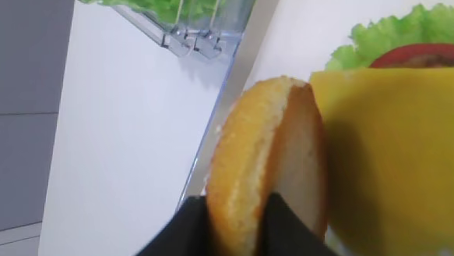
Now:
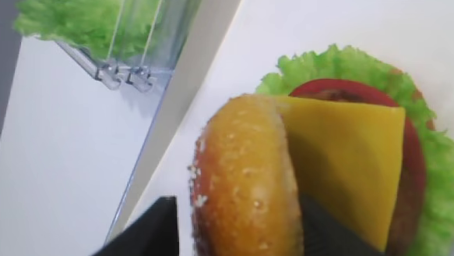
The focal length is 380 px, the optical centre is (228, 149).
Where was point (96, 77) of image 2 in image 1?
[162, 44]
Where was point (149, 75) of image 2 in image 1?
[218, 38]
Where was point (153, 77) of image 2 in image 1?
[222, 41]
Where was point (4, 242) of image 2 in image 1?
[68, 217]
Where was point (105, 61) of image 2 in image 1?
[173, 24]
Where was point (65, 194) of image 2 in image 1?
[125, 171]
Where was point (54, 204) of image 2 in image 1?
[116, 180]
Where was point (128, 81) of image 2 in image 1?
[194, 47]
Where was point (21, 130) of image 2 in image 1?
[79, 108]
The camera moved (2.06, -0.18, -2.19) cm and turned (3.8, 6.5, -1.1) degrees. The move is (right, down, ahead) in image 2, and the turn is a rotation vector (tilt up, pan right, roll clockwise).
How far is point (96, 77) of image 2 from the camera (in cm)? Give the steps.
In image 1: (162, 44)
Lens distortion: small
Corrected for the turn = (162, 44) rotated by (-3.8, -6.5, 1.1) degrees = (120, 67)
Shift in x = 120 - 96 = 24 px
Pixels from centre = 120 - 228 = -108 px
Depth = (focal length · move right - pixels from centre · move ahead) / shift = (380 · 2.06 - (-108) · (-2.19)) / 24 = (782.8 - 236.52) / 24 = 546.28 / 24 = 22.8 cm
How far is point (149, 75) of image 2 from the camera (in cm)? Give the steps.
In image 1: (218, 38)
Lens distortion: small
Corrected for the turn = (218, 38) rotated by (-3.8, -6.5, 1.1) degrees = (177, 63)
Shift in x = 177 - 149 = 28 px
Pixels from centre = 177 - 228 = -51 px
Depth = (focal length · move right - pixels from centre · move ahead) / shift = (380 · 2.06 - (-51) · (-2.19)) / 28 = (782.8 - 111.69) / 28 = 671.11 / 28 = 24.0 cm
